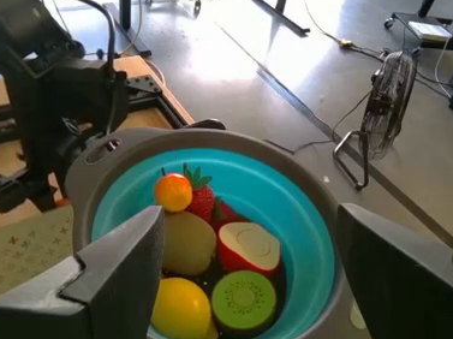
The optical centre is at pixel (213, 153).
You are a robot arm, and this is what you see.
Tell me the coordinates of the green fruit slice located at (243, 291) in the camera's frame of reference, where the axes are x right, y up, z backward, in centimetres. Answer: 1.7, -10.3, -28.4
